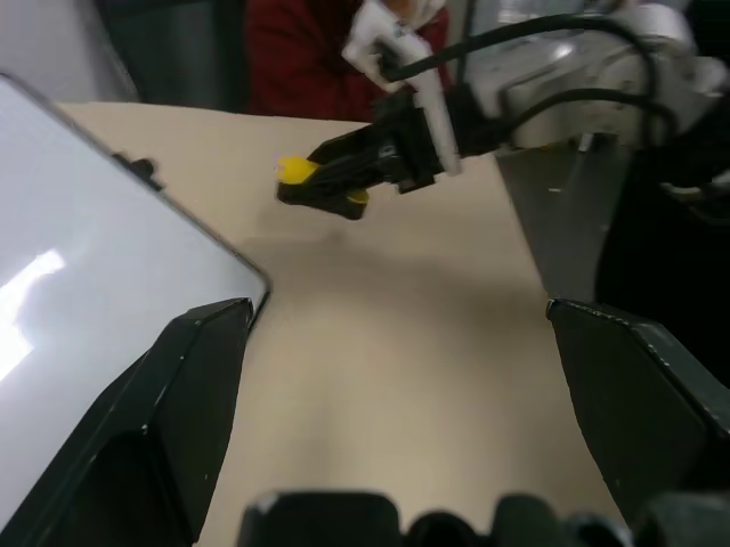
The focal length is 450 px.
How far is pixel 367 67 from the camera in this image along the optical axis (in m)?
0.252

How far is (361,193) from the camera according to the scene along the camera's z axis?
32.8 cm

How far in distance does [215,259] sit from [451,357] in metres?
0.164

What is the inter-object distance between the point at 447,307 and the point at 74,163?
25.3 cm

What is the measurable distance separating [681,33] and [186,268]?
0.292m

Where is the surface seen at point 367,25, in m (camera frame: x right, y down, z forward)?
(0.002, -0.132, 0.236)

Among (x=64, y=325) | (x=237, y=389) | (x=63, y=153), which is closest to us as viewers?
(x=237, y=389)

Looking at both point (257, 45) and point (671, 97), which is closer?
point (671, 97)

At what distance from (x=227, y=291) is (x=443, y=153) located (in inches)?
6.20

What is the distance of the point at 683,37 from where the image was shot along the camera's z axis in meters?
0.223

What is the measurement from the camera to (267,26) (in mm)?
811

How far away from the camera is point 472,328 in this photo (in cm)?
31.7

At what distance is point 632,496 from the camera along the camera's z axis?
0.072 meters

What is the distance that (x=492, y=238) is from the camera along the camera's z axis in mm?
404

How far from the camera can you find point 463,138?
27.6 centimetres

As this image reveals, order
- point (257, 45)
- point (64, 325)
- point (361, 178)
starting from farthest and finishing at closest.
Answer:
point (257, 45) → point (361, 178) → point (64, 325)

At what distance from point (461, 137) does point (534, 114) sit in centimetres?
4.3

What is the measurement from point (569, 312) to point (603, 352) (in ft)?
0.050

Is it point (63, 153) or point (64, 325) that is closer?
point (64, 325)

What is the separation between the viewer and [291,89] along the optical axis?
0.837 m

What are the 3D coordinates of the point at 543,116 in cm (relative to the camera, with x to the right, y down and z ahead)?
(10.3, -9.3, 26.0)

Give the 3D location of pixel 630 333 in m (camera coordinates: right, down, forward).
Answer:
(0.044, 0.009, 0.074)

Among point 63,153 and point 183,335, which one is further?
point 63,153
